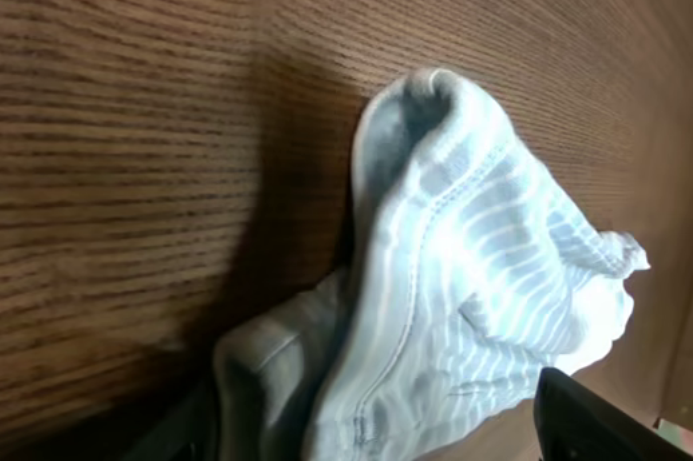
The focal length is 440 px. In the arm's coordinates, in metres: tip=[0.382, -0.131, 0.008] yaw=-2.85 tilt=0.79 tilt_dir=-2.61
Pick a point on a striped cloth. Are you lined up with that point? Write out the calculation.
Striped cloth: pixel (482, 298)
Spot straight below the gripper: (364, 382)
Gap right in the picture ≈ 0.054 m
Gap up in the picture ≈ 0.003 m
Picture right, in the arm's axes = (cos(yaw), sin(yaw)) = (cos(-2.85), sin(-2.85)) = (-0.958, -0.287)
Picture up, in the arm's axes = (-sin(yaw), cos(yaw)) = (0.287, -0.958)
Move = gap right * picture right + gap up * picture up = 0.054 * (-0.958, -0.287) + 0.003 * (0.287, -0.958) = (-0.051, -0.018) m
New position = tip + move = (0.382, -0.131) + (-0.051, -0.018) = (0.331, -0.149) m
Distance to move = sqrt((-0.051)^2 + (-0.018)^2) = 0.054 m
Lined up (within 0.02 m)? 0.054 >= 0.02, so no
